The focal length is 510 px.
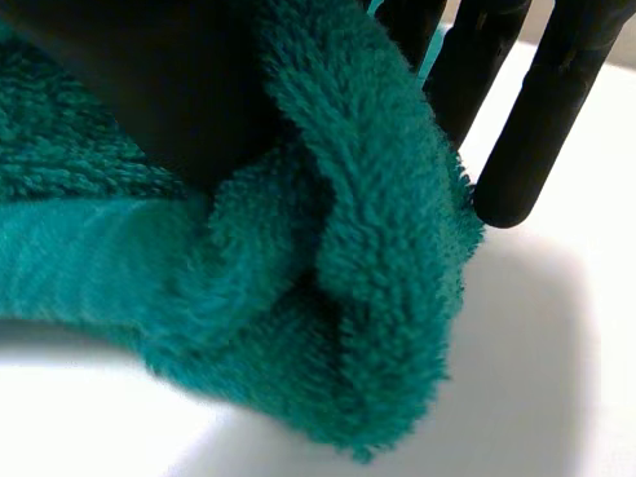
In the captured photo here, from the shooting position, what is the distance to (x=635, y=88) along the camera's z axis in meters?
0.426

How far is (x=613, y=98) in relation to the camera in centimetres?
37.4

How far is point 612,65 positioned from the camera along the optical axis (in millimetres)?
555

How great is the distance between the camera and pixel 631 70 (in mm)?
544
